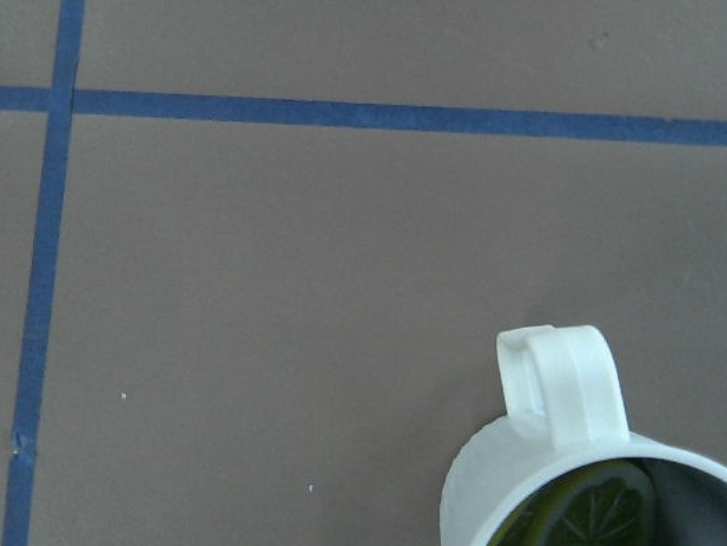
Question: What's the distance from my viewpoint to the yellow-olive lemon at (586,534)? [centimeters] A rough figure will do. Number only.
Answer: 21

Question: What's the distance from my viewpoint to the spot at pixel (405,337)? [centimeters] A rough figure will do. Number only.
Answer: 24

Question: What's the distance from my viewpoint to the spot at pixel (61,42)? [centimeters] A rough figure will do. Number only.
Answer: 26

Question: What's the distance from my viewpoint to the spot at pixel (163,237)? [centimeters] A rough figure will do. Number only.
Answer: 25

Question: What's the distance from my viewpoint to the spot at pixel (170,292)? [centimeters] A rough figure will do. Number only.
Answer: 25

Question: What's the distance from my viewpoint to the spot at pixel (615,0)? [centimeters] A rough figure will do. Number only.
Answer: 25

